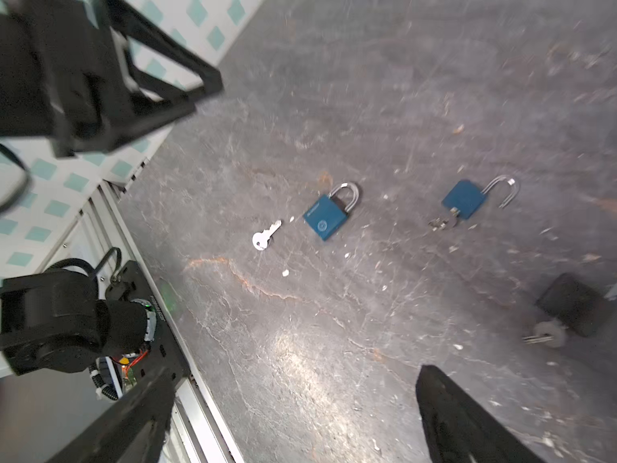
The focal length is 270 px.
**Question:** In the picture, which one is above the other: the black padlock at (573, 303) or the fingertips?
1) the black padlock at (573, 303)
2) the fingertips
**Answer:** 1

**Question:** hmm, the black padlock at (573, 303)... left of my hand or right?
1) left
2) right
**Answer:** 2

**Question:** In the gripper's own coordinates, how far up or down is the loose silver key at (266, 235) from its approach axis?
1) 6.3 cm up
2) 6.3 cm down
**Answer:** 2

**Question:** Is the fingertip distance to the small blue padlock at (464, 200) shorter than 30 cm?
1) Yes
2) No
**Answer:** 1

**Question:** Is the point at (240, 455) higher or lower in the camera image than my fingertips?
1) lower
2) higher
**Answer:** 1

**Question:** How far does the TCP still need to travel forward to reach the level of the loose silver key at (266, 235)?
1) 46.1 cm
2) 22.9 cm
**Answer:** 2

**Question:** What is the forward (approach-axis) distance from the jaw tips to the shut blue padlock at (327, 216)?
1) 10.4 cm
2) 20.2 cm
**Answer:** 2

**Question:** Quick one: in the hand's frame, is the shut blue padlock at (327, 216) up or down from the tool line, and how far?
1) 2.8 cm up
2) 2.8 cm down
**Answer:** 2

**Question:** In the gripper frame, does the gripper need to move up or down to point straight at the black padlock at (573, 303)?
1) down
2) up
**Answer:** 1

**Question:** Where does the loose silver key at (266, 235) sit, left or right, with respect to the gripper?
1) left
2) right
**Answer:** 1

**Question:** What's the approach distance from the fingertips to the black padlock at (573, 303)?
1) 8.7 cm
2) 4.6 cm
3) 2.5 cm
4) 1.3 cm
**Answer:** 1

